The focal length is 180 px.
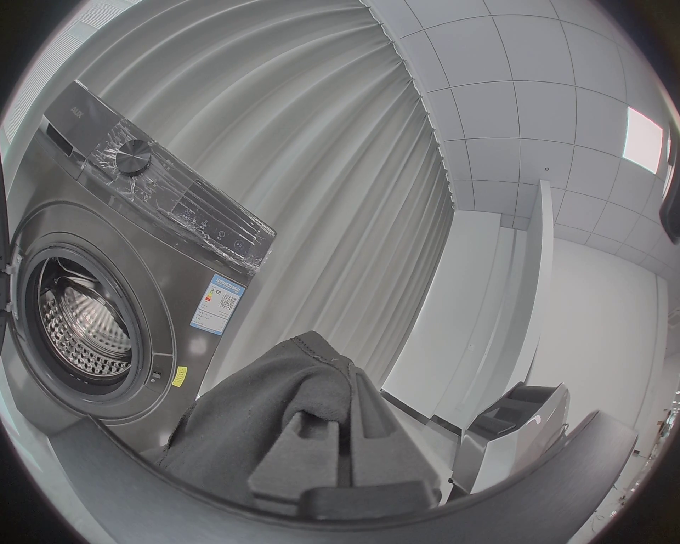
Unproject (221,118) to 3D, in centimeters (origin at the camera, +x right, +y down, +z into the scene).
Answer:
(-47.3, -61.8, 52.2)

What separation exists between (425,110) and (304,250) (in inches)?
75.01

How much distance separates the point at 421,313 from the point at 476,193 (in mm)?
1805

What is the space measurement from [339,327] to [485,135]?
2.269m

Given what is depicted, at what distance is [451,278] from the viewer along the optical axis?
2216 millimetres

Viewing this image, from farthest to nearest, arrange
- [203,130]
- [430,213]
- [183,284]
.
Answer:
1. [430,213]
2. [203,130]
3. [183,284]

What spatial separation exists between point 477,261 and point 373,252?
1.801 meters

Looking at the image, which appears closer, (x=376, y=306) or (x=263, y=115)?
(x=263, y=115)

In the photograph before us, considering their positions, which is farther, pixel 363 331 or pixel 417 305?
pixel 417 305

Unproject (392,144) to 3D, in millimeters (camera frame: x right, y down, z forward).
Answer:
(384, -933, 1154)

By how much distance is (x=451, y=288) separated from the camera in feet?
7.104

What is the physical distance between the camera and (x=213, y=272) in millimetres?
287

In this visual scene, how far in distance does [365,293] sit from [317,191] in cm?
79.4

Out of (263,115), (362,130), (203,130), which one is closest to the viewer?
(203,130)

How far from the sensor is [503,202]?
1.860 metres

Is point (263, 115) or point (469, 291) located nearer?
point (263, 115)

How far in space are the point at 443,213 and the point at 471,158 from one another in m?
0.770

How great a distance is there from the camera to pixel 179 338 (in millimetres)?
262

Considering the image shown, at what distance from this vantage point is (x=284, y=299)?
36.37 inches

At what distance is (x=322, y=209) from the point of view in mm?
959

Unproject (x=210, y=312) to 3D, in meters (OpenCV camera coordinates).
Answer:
(-0.240, 0.075, 0.295)

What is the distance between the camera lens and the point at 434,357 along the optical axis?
1.938 meters

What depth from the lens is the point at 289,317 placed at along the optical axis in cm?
92.5
